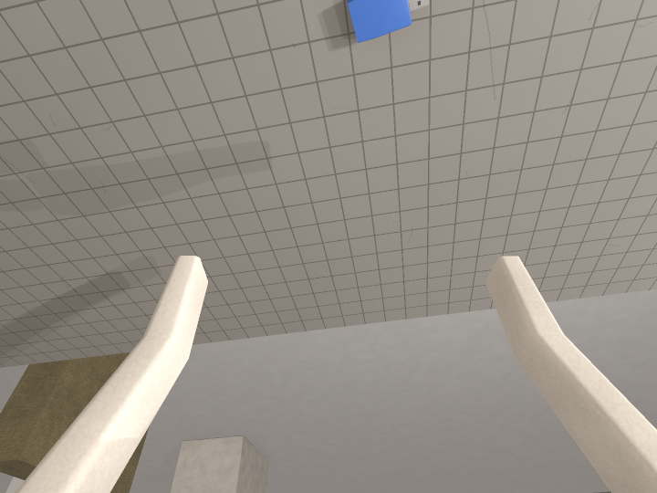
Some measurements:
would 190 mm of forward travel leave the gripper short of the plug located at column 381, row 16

Nope

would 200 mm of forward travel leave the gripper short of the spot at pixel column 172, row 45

Nope

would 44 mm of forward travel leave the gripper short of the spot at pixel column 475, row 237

Yep

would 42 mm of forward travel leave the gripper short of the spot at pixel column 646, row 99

Yep

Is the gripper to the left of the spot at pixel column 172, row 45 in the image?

Nope

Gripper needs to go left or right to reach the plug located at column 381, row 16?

Right

